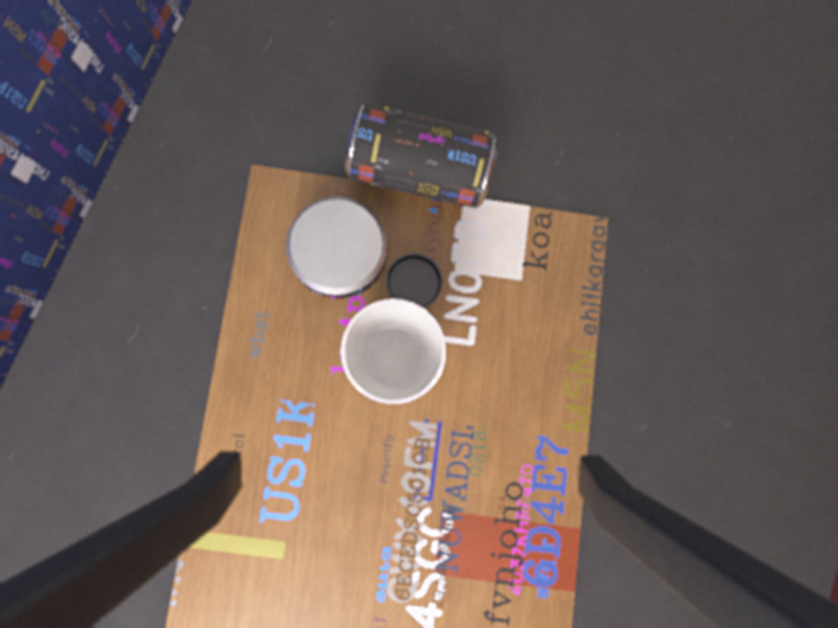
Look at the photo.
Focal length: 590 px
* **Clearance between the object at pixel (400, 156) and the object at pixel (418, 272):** 5 centimeters
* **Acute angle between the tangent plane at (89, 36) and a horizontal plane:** 90°
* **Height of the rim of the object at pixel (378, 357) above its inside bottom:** 7 centimeters
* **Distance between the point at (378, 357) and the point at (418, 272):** 8 centimeters
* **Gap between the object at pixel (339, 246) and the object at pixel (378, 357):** 3 centimeters
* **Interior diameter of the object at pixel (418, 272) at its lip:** 5 centimeters
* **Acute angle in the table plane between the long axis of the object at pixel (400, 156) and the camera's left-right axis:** 13°
